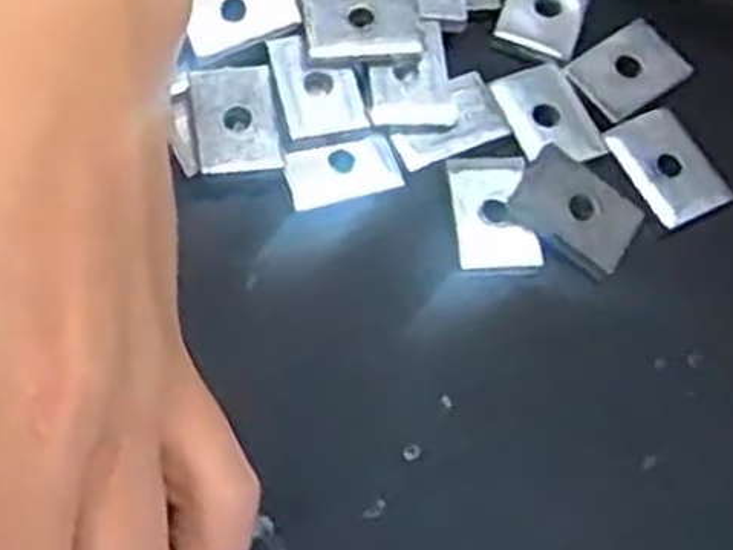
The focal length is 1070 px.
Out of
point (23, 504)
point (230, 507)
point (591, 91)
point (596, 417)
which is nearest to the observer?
point (23, 504)

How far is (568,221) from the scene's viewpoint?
0.26m

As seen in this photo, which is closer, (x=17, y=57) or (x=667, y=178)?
(x=17, y=57)

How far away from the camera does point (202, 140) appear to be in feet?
0.81

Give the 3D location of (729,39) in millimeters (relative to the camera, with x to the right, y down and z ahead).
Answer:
(91, -61, 290)

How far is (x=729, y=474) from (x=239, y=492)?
10.8 cm

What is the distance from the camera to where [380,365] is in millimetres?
244

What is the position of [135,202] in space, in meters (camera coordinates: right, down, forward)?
(-0.044, -0.014, 0.198)

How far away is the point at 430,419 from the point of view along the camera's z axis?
0.24m

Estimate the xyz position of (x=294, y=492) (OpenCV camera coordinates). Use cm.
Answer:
(-1.6, 4.5, 23.0)

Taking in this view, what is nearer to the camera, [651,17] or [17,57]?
[17,57]

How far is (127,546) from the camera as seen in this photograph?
18.3 centimetres

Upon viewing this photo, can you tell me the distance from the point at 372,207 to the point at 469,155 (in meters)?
0.03

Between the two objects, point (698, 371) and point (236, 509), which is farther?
point (698, 371)

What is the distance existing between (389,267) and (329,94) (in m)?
0.04

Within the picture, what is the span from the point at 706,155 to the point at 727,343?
0.150 feet

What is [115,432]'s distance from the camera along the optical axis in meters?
0.18

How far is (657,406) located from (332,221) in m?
0.08

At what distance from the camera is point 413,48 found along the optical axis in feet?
0.86

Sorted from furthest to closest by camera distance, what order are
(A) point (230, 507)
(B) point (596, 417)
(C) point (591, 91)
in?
(C) point (591, 91) → (B) point (596, 417) → (A) point (230, 507)

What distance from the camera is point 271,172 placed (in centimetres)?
25.0

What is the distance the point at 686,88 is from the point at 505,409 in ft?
0.32

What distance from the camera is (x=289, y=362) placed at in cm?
24.1
